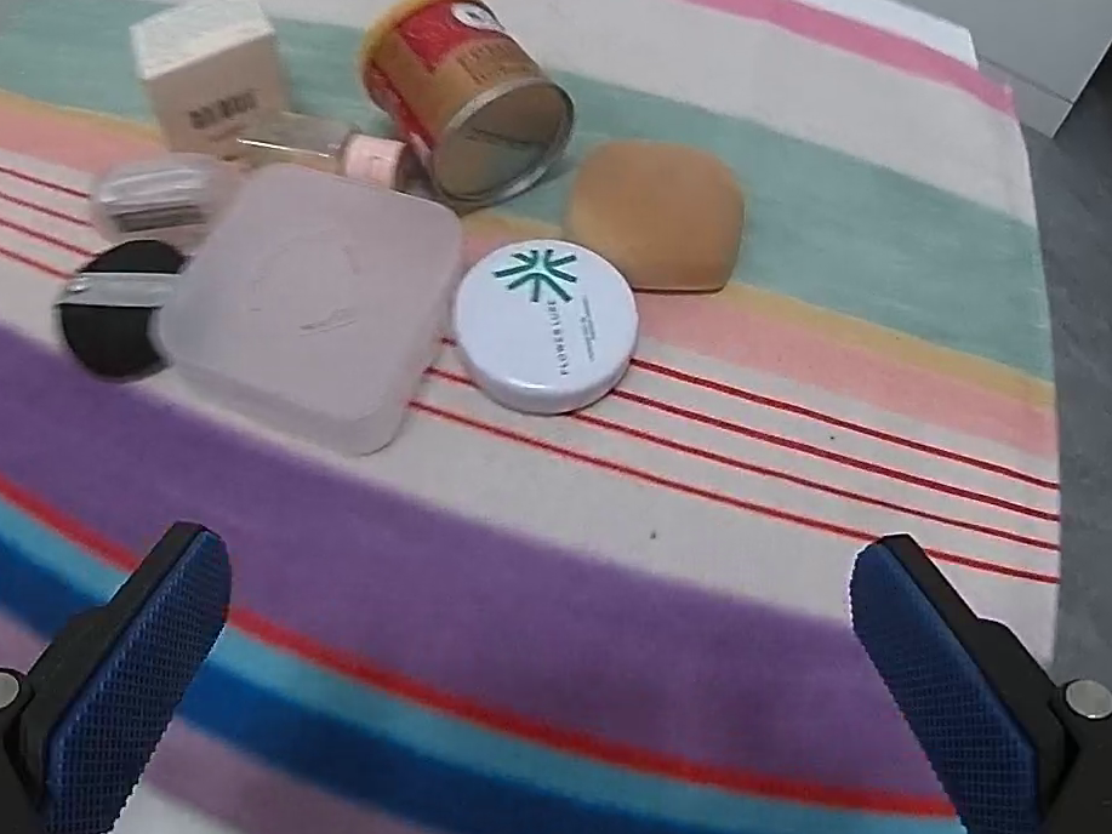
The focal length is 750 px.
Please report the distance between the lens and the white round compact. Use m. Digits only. 0.228
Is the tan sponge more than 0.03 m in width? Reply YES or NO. YES
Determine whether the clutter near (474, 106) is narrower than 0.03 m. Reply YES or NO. NO
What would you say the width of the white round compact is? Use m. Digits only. 0.056
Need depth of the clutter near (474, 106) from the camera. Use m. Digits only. 0.230
